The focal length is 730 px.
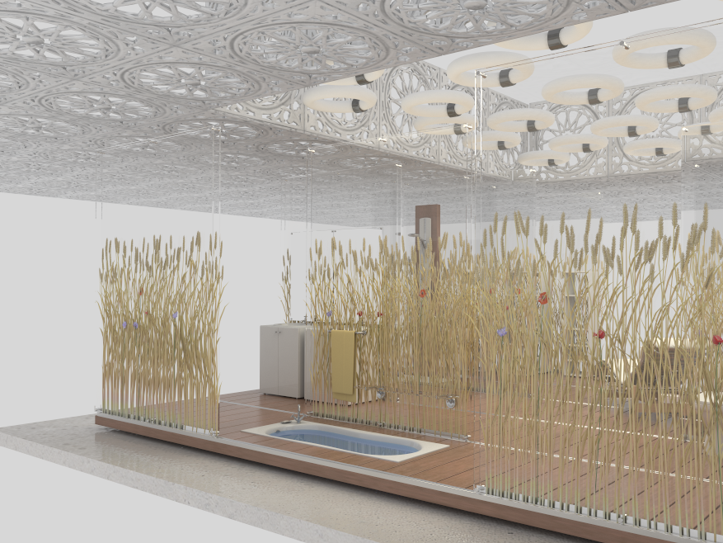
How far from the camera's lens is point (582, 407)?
4065mm

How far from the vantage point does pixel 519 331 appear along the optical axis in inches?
170

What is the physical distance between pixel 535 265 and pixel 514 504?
1.42 meters

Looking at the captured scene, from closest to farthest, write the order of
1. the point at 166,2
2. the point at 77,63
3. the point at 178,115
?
the point at 166,2, the point at 77,63, the point at 178,115

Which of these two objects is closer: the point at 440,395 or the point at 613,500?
the point at 613,500

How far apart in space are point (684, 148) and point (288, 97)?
4.28 meters

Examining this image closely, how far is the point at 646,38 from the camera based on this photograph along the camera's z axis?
3.89 meters

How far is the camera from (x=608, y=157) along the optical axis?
4.00 metres

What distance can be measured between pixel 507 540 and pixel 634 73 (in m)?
2.66

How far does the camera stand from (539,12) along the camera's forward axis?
4.09 m

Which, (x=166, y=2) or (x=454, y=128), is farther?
(x=454, y=128)

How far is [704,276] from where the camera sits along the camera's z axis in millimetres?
3683

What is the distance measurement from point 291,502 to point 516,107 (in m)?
2.90

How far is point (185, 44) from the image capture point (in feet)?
15.2

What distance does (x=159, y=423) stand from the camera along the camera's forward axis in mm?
6517

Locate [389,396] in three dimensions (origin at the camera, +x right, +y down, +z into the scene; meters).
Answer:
(0.25, 1.11, 6.46)

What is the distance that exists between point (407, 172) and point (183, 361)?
255cm

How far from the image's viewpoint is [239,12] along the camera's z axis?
4.08 meters

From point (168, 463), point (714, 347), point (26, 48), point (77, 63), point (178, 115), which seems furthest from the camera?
point (178, 115)

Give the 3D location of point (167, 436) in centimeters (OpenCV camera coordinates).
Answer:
(-173, 147, 647)

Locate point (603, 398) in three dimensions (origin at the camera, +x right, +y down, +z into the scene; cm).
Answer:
(132, 69, 399)

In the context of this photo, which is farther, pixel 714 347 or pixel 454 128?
pixel 454 128

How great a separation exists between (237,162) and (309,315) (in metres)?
2.87
